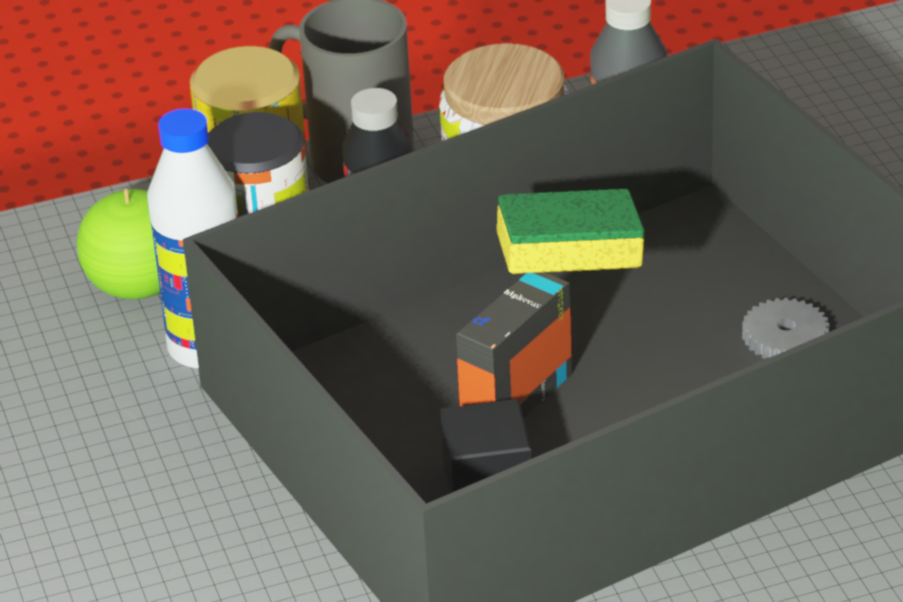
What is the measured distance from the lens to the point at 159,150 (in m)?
3.284

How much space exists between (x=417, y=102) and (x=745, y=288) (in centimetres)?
136.1

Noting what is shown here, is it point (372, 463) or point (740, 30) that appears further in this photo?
point (740, 30)

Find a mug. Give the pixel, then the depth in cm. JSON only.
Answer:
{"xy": [347, 68], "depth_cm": 205.7}

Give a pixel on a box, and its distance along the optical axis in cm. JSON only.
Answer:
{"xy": [517, 344], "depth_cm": 187.4}

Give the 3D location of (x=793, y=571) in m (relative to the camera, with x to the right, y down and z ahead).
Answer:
(0.203, 0.161, 1.800)

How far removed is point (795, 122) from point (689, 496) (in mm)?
304

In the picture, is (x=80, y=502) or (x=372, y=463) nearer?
(x=372, y=463)

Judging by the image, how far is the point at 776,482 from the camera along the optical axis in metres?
1.827

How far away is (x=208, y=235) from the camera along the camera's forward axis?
1.888m

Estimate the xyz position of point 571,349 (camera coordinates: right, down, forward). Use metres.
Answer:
(0.078, 0.031, 1.967)

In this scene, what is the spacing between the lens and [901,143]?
84.07 inches

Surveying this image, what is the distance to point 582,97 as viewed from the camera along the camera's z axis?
78.44 inches

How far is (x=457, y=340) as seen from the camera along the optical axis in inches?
73.53

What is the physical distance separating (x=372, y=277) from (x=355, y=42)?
0.731ft

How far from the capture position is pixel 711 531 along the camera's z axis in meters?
1.820

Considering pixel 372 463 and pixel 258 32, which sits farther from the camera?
pixel 258 32

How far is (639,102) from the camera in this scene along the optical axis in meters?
2.022

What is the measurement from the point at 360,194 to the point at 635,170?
8.61 inches
